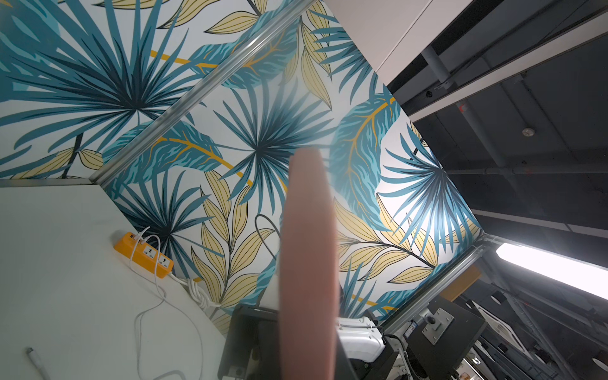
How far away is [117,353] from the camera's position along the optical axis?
1.429ft

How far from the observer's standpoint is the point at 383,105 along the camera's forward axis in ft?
2.438

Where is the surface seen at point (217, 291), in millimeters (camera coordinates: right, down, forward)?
(-310, 344, 764)

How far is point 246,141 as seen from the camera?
0.738 meters

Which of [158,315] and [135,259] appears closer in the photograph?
[158,315]

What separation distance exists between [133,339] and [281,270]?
0.632 meters

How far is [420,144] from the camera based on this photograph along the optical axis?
75.4 centimetres

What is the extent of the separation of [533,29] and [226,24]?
2449 mm

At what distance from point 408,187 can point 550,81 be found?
7.454 ft

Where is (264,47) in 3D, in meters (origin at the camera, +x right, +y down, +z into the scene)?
(-0.134, -0.453, 0.728)

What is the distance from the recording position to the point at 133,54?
475 mm

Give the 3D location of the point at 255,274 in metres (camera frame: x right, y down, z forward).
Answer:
(-0.174, 0.288, 0.765)

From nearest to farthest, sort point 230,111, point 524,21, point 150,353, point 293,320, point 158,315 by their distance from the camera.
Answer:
point 293,320 → point 150,353 → point 158,315 → point 230,111 → point 524,21

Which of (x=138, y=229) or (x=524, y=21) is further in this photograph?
(x=524, y=21)

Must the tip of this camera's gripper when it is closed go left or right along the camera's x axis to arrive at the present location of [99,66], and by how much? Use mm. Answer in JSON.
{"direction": "left", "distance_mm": 427}

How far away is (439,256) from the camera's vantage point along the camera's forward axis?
0.792 metres

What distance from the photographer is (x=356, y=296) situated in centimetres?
78.6

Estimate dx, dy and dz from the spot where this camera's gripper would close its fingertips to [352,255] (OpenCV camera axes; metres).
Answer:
(0.176, 0.175, 0.678)

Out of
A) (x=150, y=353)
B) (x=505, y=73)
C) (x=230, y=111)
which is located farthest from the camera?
(x=505, y=73)

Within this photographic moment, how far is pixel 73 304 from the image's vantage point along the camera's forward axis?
1.400ft

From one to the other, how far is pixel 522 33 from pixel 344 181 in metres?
2.280

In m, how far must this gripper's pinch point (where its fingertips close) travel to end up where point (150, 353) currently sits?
0.609

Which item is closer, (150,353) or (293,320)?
(293,320)

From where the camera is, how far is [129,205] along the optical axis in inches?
28.87

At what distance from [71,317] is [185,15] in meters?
0.637

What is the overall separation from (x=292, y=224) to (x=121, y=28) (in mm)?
585

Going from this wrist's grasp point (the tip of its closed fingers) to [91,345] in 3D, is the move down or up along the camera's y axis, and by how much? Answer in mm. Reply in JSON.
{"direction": "down", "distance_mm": 232}
